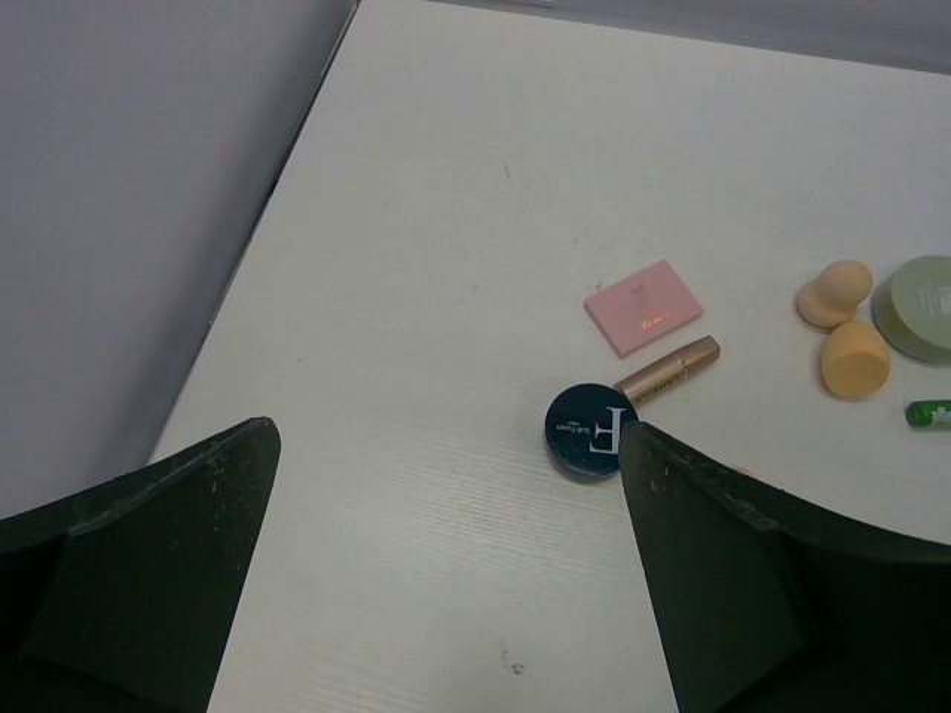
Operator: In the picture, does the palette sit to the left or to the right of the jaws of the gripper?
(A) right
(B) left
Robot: A
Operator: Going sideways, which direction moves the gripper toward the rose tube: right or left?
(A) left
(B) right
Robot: B
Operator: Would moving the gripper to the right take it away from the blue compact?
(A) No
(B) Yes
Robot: A
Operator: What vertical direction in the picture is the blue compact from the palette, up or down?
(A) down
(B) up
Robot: A
